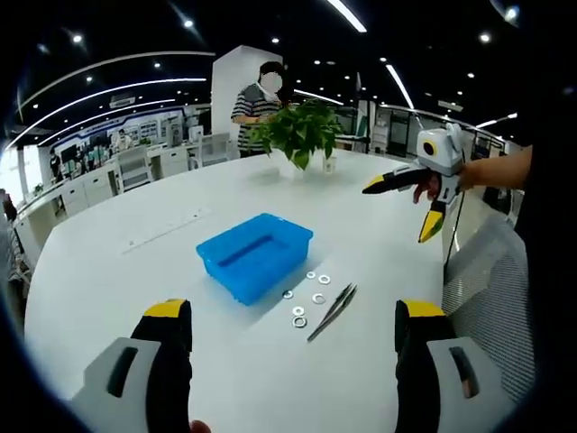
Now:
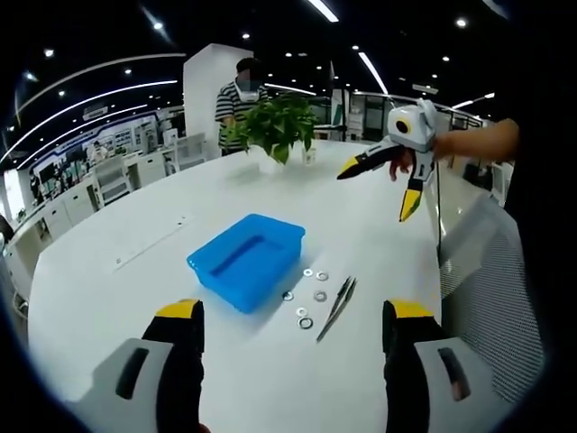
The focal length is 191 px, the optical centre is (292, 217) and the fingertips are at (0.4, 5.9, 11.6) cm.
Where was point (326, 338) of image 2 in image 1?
[318, 339]
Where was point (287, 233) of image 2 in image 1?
[295, 234]
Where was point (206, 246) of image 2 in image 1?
[217, 238]
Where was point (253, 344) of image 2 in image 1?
[250, 336]
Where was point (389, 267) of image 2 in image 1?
[392, 279]
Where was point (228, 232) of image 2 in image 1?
[239, 227]
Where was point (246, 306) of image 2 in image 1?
[247, 299]
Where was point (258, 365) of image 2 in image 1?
[248, 356]
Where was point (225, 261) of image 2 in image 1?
[234, 254]
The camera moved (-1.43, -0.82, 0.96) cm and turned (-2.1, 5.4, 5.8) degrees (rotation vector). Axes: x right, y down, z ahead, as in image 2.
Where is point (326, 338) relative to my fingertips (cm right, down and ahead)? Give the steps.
Same point in image 1: (318, 339)
Lens distortion: large, but it mostly cancels out here
With the camera's turn undone = (318, 339) rotated by (2.1, -5.4, -5.8) degrees = (311, 326)
Parallax in x = 311 - 326 = -15 px
Pixels from centre = 311 - 292 = 19 px
Depth = (focal length · move right - pixels from centre · move ahead) / parallax = (191 · (-1.43) - 19 · 0.96) / (-15) = (-273.13 - 18.24) / (-15) = -291.37 / (-15) = 19.4 cm
Right of the camera ≈ 4.0 cm
Down from the camera ≈ 14.6 cm
From the fingertips = (right, down, depth) - fingertips = (4.0, 14.6, 19.4) - (0.4, 5.9, 11.6) = (3.6, 8.7, 7.8) cm
Between the fingers? no
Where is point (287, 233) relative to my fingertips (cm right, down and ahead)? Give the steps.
Same point in image 1: (295, 234)
Lens distortion: small
With the camera's turn undone = (295, 234) rotated by (2.1, -5.4, -5.8) degrees = (278, 228)
Parallax in x = 278 - 287 = -9 px, too small to triangulate
Estimated depth ≈ 33.9 cm
Right of the camera = (x - centre x) · depth / focal length = (287 - 292) · 33.9 / 191 = -0.9 cm
Down from the camera = (y - centre y) · depth / focal length = (233 - 217) · 33.9 / 191 = 2.8 cm
From the fingertips = (right, down, depth) - fingertips = (-0.9, 2.8, 33.9) - (0.4, 5.9, 11.6) = (-1.3, -3.1, 22.3) cm
Between the fingers? no
